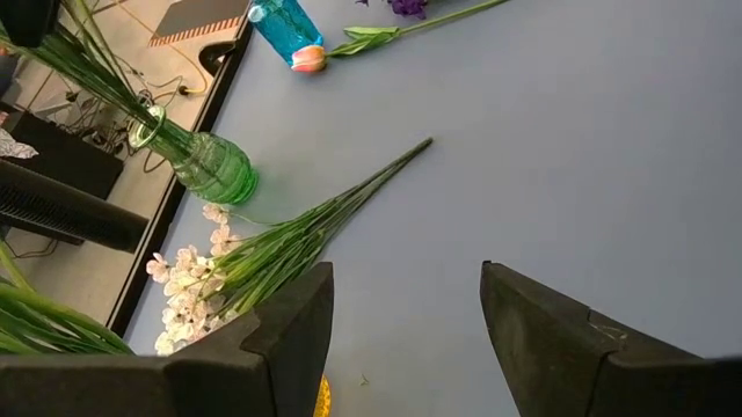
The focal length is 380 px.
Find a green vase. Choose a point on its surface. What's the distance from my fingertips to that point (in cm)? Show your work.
Where the fingertips would meet: at (409, 277), depth ≈ 11.0 cm
Green vase: at (212, 168), depth ≈ 40.9 cm
Forward = object depth − fingertip depth = 40.9 − 11.0 = 29.9 cm
Right of the fingertips ≈ -18.7 cm
Down from the fingertips ≈ -6.7 cm
Straight-line distance = √(forward² + right² + down²) = √(29.9² + (-18.7)² + (-6.7)²) = 35.9 cm
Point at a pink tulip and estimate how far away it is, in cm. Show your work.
Pixel: (307, 58)
Opposite edges: (292, 59), (325, 59)
Apparent size = 325 − 292 = 33 px
Physical size ≈ 4.3 cm
Distance from the camera = focal length × physical size / apparent size = 380 × 4.3 / 33 = 49.5 cm
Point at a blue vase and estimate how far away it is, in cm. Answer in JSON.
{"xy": [279, 19], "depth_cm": 47.4}
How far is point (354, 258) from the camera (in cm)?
35.5
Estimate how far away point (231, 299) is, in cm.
36.7
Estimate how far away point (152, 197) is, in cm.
218.0
